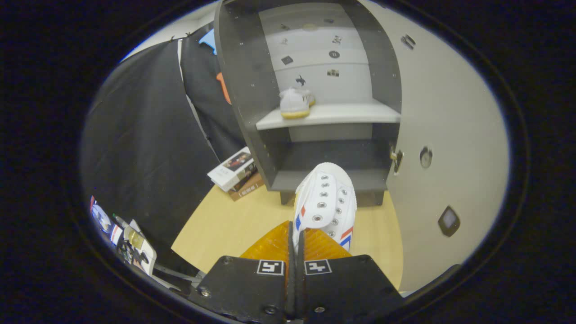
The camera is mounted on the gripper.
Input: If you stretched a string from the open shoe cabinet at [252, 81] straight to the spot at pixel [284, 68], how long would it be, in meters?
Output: about 0.203 m
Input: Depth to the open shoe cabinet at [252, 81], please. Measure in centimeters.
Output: about 31.5 cm
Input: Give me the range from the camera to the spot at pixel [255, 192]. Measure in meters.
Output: about 0.649 m
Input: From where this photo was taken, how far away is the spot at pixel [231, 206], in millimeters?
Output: about 586 mm
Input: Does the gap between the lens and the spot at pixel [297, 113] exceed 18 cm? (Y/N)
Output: Y
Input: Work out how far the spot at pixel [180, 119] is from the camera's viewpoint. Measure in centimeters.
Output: about 65.0 cm
